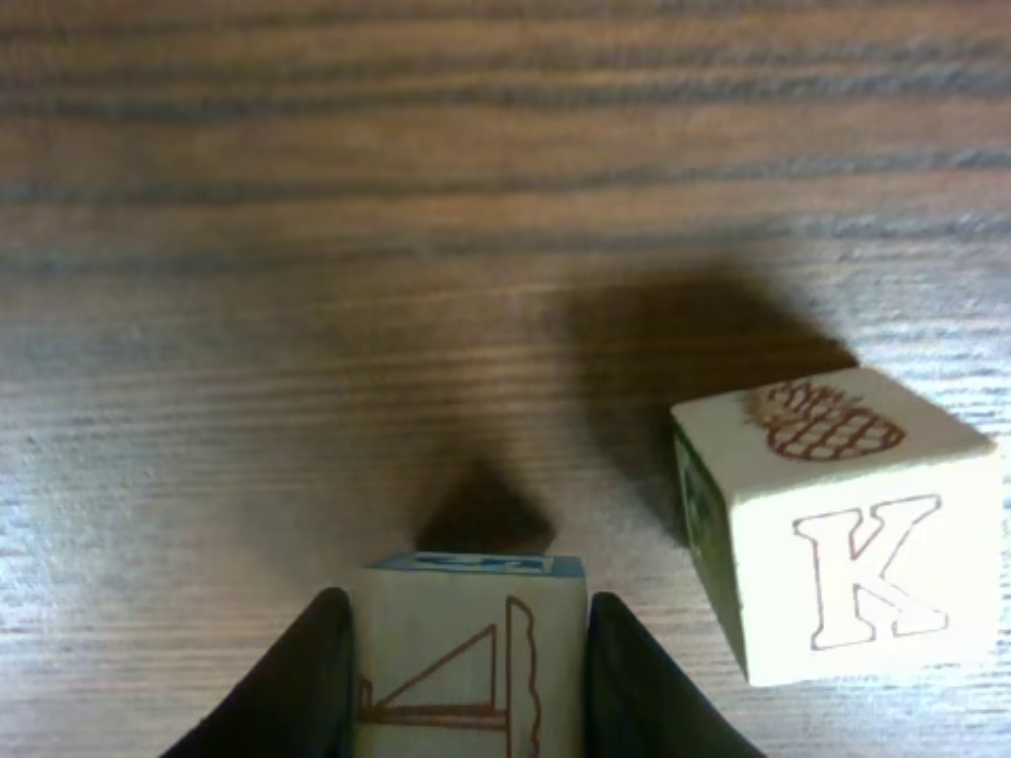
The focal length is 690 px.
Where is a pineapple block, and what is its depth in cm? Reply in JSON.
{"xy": [839, 476], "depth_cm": 7.4}
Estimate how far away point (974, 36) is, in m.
0.09
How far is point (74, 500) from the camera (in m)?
0.11
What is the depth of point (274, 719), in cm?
6.1
